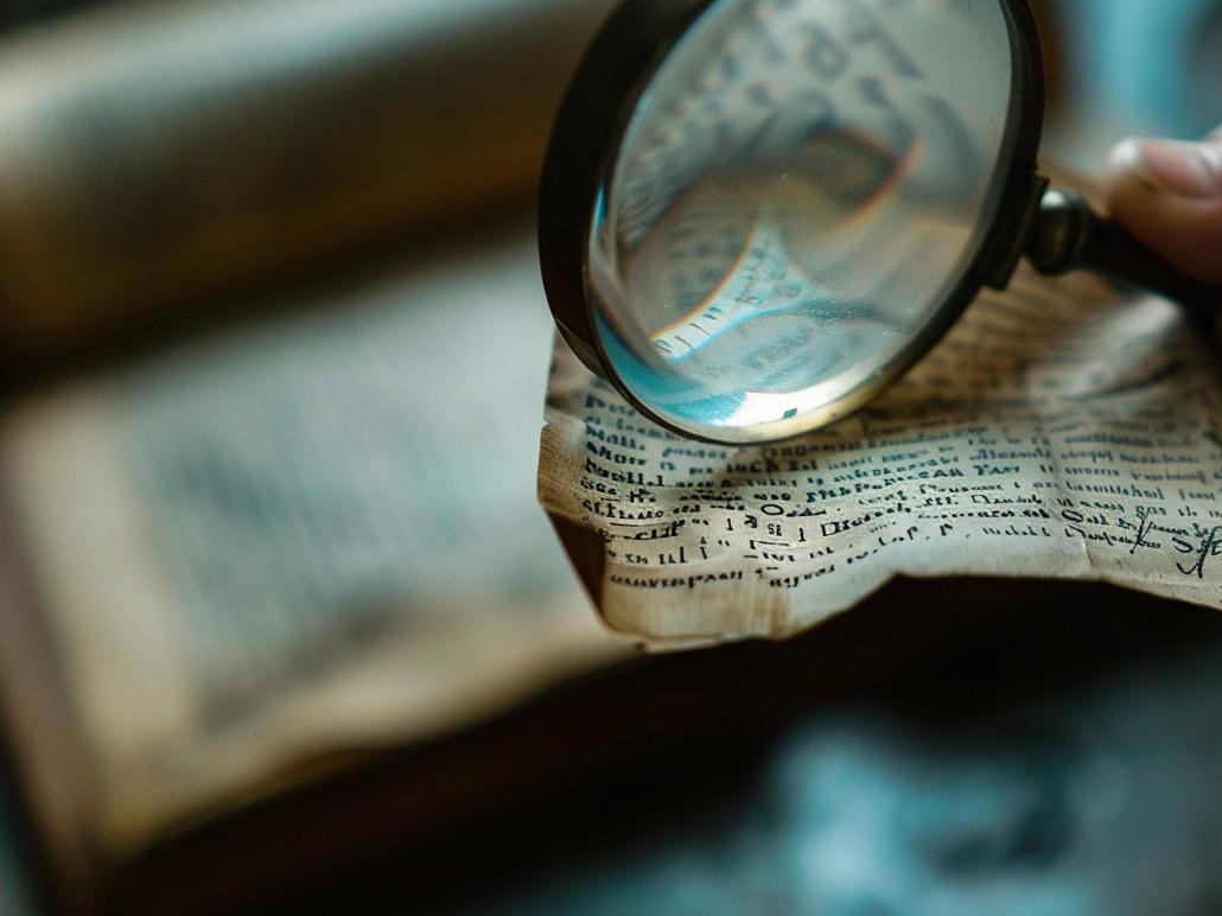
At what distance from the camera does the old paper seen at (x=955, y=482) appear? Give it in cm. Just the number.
29.0
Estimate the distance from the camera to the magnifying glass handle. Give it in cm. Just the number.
32.4
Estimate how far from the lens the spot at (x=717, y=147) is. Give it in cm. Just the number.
28.3
